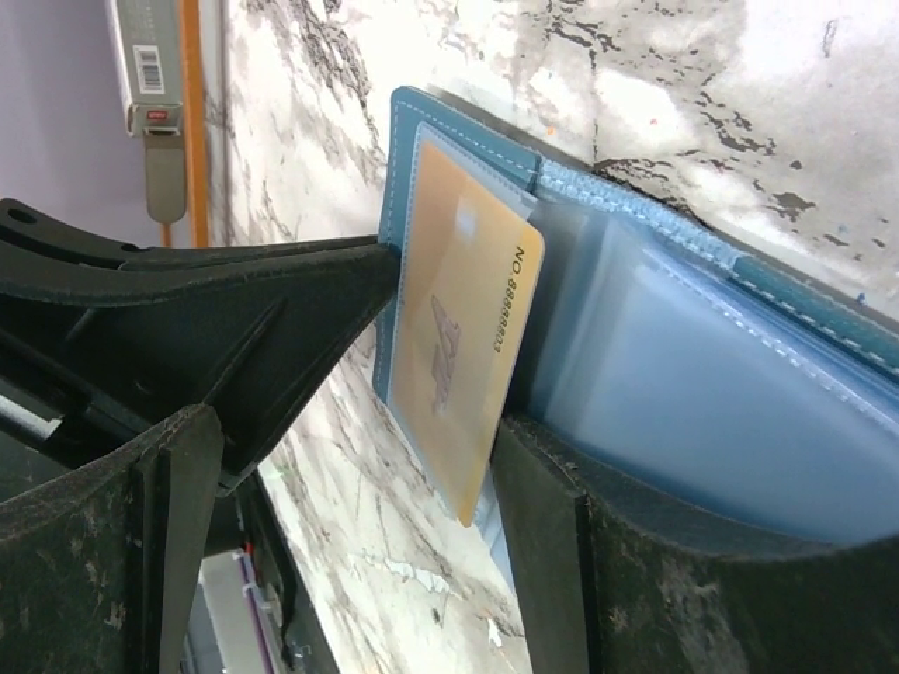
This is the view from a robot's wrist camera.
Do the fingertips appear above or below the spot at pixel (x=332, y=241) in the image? Below.
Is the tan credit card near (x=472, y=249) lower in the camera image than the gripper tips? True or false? False.
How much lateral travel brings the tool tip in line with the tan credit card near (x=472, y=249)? 1.1 inches to the right.
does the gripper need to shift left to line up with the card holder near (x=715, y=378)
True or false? False.
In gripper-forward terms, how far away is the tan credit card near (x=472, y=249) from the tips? Around 0.8 inches.
